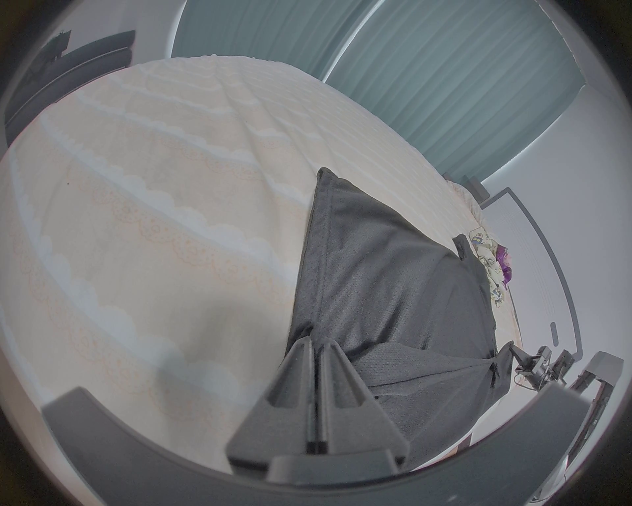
How far into the scene is point <160, 244>, counting from the camera in centimeters? Return JSON. -> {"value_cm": 8.1}
Find the depth of point <397, 124>. I need it in centimeters. Return JSON. -> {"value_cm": 114.1}
I'm trying to figure out if point <301, 186> or point <161, 298> is closer to the camera. Which? Return JSON. -> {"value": "point <161, 298>"}
Please compute the straight-line distance between point <176, 137> and point <161, 298>. I need it in centimeters. Return JSON. -> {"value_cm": 15.5}
How far into the scene is point <176, 137>, counting from the camera in centimeters? Return JSON. -> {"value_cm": 11.7}
Measure point <450, 242> to point <301, 186>, straight line. I need it in centimeters. Return JSON. -> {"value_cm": 40.4}
What is the depth value of point <450, 242> in centimeters? Return JSON. -> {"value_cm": 35.8}
